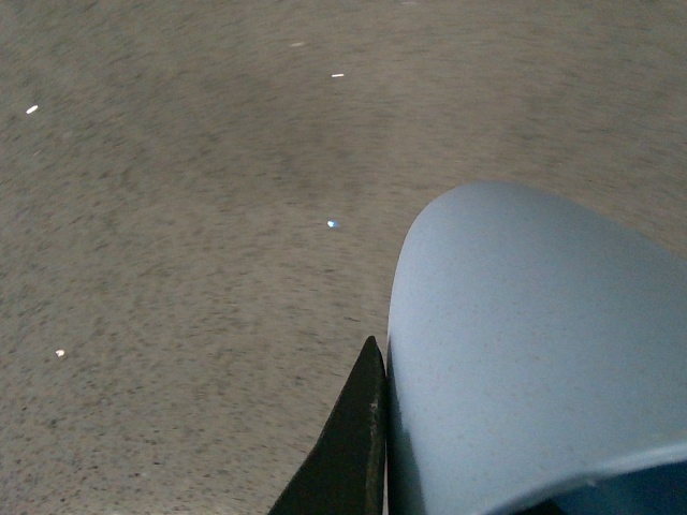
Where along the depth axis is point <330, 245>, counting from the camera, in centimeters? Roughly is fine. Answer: 28 cm.
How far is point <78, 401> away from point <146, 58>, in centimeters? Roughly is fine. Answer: 24 cm.
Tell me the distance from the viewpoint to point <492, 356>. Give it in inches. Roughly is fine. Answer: 3 in.
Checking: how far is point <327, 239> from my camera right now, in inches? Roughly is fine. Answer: 11 in.
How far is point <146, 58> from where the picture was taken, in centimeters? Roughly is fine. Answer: 30 cm.
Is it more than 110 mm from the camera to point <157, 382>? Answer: Yes.
